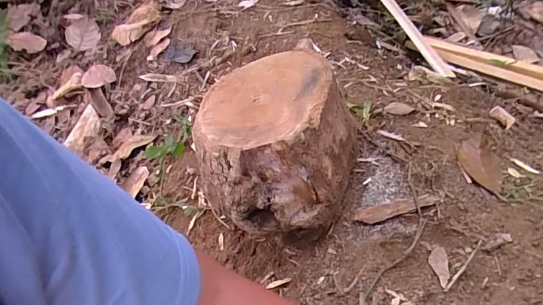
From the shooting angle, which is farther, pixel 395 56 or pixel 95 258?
pixel 395 56

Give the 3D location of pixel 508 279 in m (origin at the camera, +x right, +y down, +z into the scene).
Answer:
(0.264, 0.142, 0.435)

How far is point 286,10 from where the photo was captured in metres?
0.981

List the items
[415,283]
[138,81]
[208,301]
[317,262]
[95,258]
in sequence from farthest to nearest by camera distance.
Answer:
[138,81] > [317,262] > [415,283] > [208,301] > [95,258]

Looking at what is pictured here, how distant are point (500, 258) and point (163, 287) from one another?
0.386 metres

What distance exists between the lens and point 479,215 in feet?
1.643

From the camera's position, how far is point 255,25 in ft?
3.081

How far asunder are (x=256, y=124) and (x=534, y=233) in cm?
36.5

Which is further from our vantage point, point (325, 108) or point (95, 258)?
point (325, 108)

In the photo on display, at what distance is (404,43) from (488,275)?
71.7 cm

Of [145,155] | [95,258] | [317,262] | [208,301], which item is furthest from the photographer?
[145,155]

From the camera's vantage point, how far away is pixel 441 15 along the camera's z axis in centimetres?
114.5

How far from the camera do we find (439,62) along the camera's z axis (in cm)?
93.2

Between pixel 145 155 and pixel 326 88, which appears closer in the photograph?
pixel 326 88

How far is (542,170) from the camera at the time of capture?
574 millimetres

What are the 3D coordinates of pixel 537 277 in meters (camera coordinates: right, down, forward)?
(0.296, 0.139, 0.434)

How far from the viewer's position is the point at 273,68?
1.724 ft

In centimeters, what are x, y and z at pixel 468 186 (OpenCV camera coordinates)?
(27.3, 4.7, 53.8)

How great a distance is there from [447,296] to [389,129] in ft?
0.907

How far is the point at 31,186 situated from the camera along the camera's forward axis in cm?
21.0

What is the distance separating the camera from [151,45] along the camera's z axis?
3.242ft

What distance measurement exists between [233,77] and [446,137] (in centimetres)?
34.9

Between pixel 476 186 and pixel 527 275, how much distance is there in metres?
0.134
